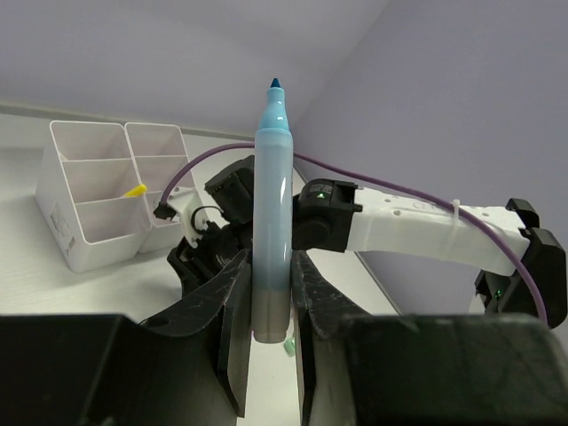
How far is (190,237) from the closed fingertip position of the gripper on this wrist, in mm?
304

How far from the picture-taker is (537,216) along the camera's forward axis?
0.38 metres

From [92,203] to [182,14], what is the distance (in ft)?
1.30

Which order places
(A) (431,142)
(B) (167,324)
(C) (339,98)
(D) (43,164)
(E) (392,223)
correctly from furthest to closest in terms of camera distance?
(C) (339,98) > (A) (431,142) > (D) (43,164) > (E) (392,223) > (B) (167,324)

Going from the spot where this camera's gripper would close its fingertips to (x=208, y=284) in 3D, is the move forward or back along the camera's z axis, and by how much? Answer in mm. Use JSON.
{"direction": "back", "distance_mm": 48}

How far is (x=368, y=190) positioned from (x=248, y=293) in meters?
0.33

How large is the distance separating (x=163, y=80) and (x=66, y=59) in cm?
17.8

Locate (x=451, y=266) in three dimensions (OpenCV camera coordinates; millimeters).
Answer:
(388, 115, 814)

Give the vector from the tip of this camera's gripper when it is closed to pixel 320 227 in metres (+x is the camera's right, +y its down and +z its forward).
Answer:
(0.041, -0.006, 0.212)

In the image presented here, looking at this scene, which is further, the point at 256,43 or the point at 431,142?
the point at 431,142

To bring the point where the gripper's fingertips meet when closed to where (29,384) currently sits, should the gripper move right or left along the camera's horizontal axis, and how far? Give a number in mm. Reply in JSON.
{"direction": "left", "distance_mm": 17}

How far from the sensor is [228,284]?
0.10m

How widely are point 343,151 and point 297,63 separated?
0.866ft

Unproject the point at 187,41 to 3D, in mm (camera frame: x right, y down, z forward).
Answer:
(-190, -340, 663)

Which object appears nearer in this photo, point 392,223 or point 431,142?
point 392,223

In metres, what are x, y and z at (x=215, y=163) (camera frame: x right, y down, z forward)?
(-0.163, -0.124, 0.796)

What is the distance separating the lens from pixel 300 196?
1.296 ft

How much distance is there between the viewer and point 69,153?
0.47 meters

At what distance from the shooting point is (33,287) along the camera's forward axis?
41.5 centimetres

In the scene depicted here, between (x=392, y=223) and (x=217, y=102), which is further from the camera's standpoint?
(x=217, y=102)

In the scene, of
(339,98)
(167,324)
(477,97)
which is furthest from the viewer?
(339,98)

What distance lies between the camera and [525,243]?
1.119 ft

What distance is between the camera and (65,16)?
0.53 metres

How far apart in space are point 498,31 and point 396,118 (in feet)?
0.87

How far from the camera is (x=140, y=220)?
0.50 metres

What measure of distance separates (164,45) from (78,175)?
13.18 inches

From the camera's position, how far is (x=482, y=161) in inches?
29.53
